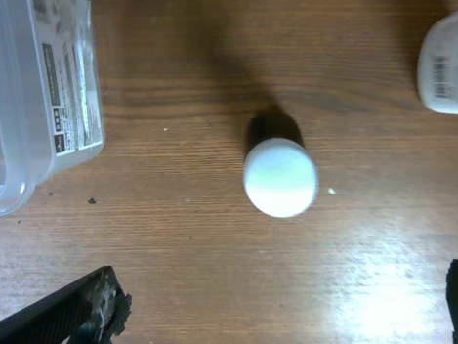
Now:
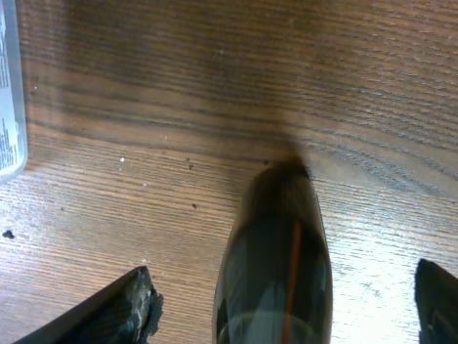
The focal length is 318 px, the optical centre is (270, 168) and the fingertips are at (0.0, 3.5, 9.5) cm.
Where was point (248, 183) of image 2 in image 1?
[248, 128]
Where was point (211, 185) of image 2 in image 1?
[224, 134]
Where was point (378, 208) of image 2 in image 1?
[333, 128]
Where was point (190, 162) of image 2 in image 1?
[209, 122]
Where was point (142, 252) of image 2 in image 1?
[185, 194]
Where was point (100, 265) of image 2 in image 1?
[157, 211]
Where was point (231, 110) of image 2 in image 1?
[229, 83]
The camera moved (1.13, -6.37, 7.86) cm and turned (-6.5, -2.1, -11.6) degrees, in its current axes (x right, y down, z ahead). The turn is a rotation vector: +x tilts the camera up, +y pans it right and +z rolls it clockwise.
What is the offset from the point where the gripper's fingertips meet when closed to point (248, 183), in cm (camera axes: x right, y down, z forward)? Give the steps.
Match in image 1: (248, 128)
Lens distortion: small
With the camera's turn undone = (248, 128) rotated by (6.5, 2.1, 11.6) degrees = (272, 88)
Parallax in y = 88 - 183 = -95 px
Pixels from centre = 88 - 168 = -80 px
Depth = (focal length * move down - pixels from centre * move ahead) / parallax = (318 * (-6.37) - (-80) * 7.86) / (-95) = (-2025.66 - (-628.8)) / (-95) = -1396.86 / (-95) = 14.7 cm
Right of the camera = (x - centre x) * depth / focal length = (248 - 270) * 14.7 / 318 = -1.0 cm
Down from the camera = (y - centre y) * depth / focal length = (183 - 168) * 14.7 / 318 = 0.7 cm
Offset = (right, down, depth) - fingertips = (-1.0, 0.7, 14.7) - (0.0, 3.5, 9.5) = (-1.0, -2.8, 5.2) cm
Between the fingers? no
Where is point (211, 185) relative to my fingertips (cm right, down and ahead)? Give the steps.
Match in image 1: (224, 134)
Lens distortion: small
With the camera's turn undone = (224, 134) rotated by (6.5, 2.1, 11.6) degrees = (247, 90)
Parallax in y = 90 - 185 = -95 px
Pixels from centre = 90 - 168 = -78 px
Depth = (focal length * move down - pixels from centre * move ahead) / parallax = (318 * (-6.37) - (-78) * 7.86) / (-95) = (-2025.66 - (-613.08)) / (-95) = -1412.58 / (-95) = 14.9 cm
Right of the camera = (x - centre x) * depth / focal length = (211 - 270) * 14.9 / 318 = -2.8 cm
Down from the camera = (y - centre y) * depth / focal length = (185 - 168) * 14.9 / 318 = 0.8 cm
Offset = (right, down, depth) - fingertips = (-2.8, 0.8, 14.9) - (0.0, 3.5, 9.5) = (-2.8, -2.7, 5.4) cm
Between the fingers? no
